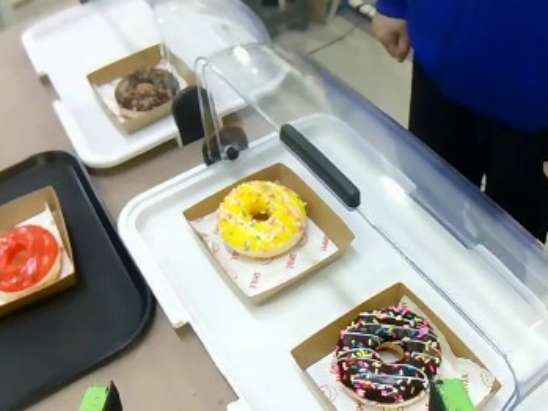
What's the 3D distance the chocolate donut at (x=148, y=90) to the red glazed donut at (x=22, y=256)? Round it. Reply in plain English.
Looks like 0.31 m.
Camera distance of the red glazed donut at (x=22, y=256)? Round it. Reply in plain English.
Estimated at 0.60 m.
So how far away from us is the black tray at (x=44, y=353) in this picture? Round it. Reply in plain English.
I'd say 0.54 m.
Determine the additional camera distance of the chocolate donut at (x=148, y=90) over the spot at pixel (x=445, y=236). Round it. Reply in plain English.
About 0.39 m further away.
Can you measure the black tray at (x=44, y=353) to the spot at pixel (x=445, y=236)? Round it. Reply in plain English.
Just about 0.41 m.
How far off is the spot at pixel (x=471, y=74) from whoever took this picture? Round it. Reply in plain English.
Estimated at 0.69 m.
